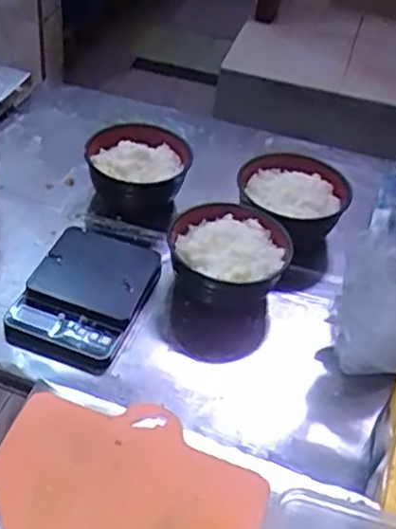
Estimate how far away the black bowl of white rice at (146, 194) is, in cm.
92.7
